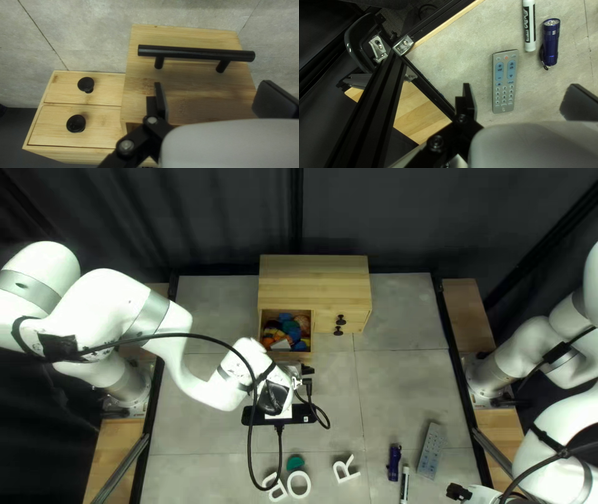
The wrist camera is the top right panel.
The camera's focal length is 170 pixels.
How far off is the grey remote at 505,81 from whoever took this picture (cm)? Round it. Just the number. 34
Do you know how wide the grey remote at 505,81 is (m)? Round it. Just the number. 0.05
